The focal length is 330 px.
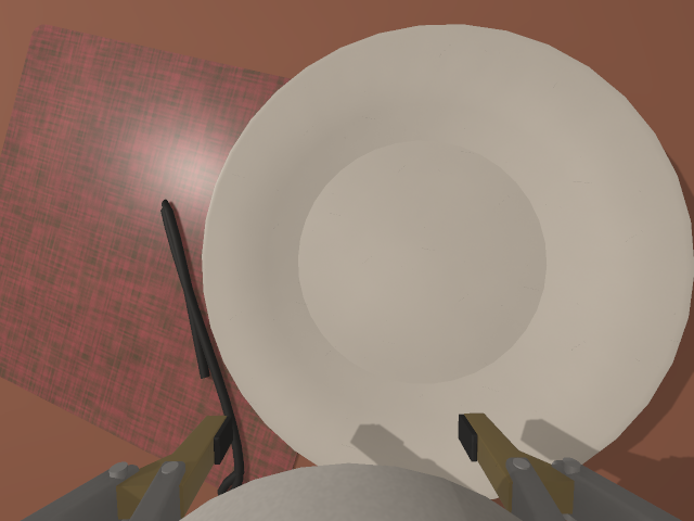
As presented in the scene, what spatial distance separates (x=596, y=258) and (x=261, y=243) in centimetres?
17.5

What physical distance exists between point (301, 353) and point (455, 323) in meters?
0.088

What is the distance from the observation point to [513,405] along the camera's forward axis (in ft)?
0.553

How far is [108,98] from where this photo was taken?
0.234 meters

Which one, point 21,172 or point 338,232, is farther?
point 21,172

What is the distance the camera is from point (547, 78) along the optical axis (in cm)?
15.8

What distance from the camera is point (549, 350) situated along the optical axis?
168 millimetres

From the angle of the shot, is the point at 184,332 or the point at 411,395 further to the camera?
the point at 184,332

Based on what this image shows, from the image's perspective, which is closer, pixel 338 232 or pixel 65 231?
pixel 338 232

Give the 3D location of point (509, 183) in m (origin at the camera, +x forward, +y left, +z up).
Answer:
(0.177, -0.086, 0.041)

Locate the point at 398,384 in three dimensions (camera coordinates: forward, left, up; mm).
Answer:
(187, -29, -69)

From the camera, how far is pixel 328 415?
0.184 meters

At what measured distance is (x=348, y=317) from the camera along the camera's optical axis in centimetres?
19.3

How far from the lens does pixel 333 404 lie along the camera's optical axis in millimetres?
186

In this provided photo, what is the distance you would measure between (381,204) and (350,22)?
0.372ft

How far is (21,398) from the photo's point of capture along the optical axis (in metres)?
0.248

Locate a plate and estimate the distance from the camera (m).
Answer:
[447, 254], 0.183 m

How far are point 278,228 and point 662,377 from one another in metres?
0.198
